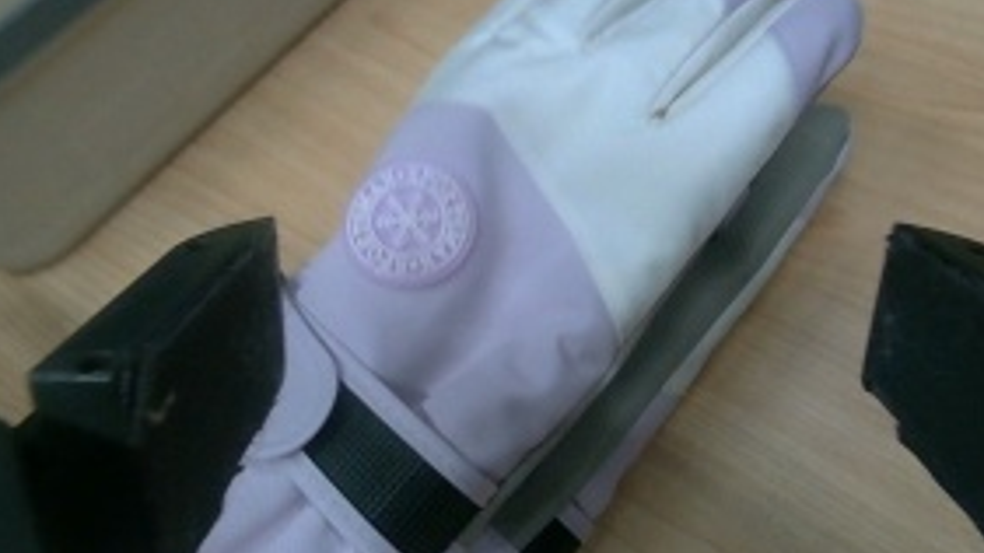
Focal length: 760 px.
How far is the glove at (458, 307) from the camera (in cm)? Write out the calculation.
Physical size ~ 6.6 cm
Edge pixels: (347, 224), (582, 401)
Apparent size = sqrt((582 - 347)**2 + (401 - 224)**2) = 294 px
Depth = focal length * physical size / apparent size = 760 * 6.6 / 294 = 17.1 cm
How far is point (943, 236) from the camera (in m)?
0.09
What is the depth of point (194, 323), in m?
0.07
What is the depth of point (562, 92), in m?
0.18
